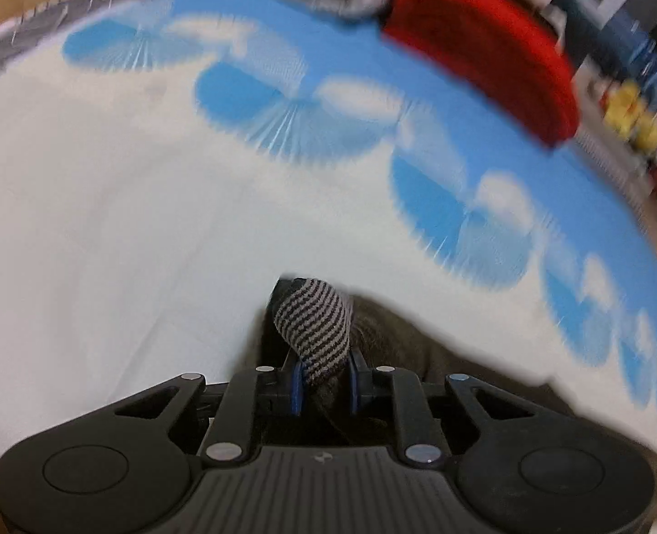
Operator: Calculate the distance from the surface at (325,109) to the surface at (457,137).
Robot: Approx. 25.4cm.
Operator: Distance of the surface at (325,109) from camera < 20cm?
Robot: Nope.
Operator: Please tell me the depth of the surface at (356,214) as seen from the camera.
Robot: Approx. 36.2cm.
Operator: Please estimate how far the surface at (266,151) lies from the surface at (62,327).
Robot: Approx. 26.8cm.
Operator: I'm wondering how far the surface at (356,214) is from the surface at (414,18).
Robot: Approx. 57.8cm.
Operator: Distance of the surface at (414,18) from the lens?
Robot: Approx. 59.8cm.
